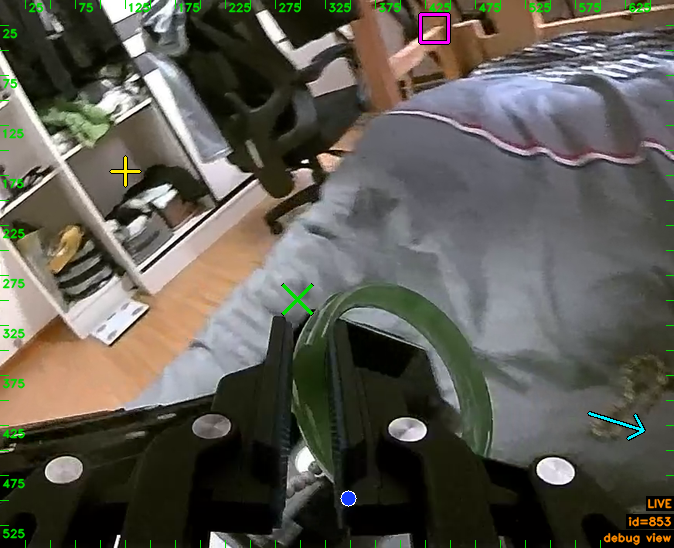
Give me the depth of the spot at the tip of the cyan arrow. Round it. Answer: In this image, the depth of the spot at the tip of the cyan arrow is roughly 10 in.
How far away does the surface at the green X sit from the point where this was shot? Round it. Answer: The surface at the green X has a depth from the camera of 18 in.
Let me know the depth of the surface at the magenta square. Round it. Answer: Relative to the camera, the surface at the magenta square sits at a depth of 35 in.
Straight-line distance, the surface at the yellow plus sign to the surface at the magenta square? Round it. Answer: Going straight from the surface at the yellow plus sign to the surface at the magenta square covers 79 in.
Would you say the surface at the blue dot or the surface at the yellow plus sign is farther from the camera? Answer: Looking at the surface at the blue dot and the surface at the yellow plus sign, the one further back is the surface at the yellow plus sign.
